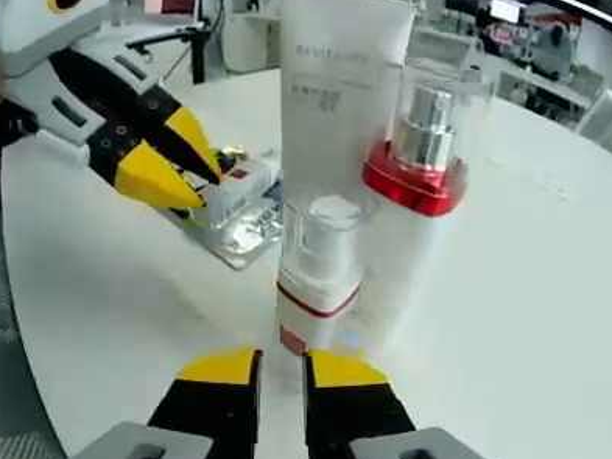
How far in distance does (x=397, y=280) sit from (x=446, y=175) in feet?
0.159

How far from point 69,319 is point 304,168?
7.73 inches

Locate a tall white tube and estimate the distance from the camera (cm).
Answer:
(334, 89), 12.9 cm

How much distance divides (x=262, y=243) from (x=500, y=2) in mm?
5491

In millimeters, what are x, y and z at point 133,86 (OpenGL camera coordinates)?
(-99, 82, -158)

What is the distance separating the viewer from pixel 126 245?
0.829 ft

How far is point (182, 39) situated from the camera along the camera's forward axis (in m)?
0.598

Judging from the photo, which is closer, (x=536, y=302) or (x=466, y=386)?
(x=466, y=386)

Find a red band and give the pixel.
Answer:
(318, 302)

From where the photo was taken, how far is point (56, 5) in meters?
0.095

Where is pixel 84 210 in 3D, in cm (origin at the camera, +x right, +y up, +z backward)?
(-22.4, 1.4, -28.0)

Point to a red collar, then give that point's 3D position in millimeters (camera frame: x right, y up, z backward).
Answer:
(422, 159), at (42, 24, -110)

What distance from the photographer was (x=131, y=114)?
165 millimetres

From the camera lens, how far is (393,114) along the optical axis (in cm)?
12.4

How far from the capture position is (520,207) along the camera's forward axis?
1.172ft

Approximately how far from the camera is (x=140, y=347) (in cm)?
18.4

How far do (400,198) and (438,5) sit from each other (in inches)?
221.01

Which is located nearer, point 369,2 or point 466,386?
point 369,2

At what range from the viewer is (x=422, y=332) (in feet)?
0.710
